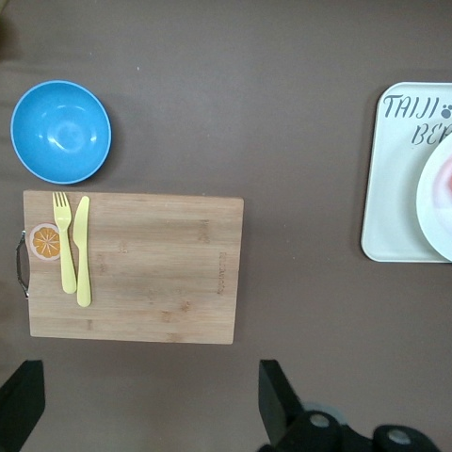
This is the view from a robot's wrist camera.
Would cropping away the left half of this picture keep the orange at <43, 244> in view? No
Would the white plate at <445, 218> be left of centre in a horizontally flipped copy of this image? Yes
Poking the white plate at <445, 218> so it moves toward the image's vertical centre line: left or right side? Right
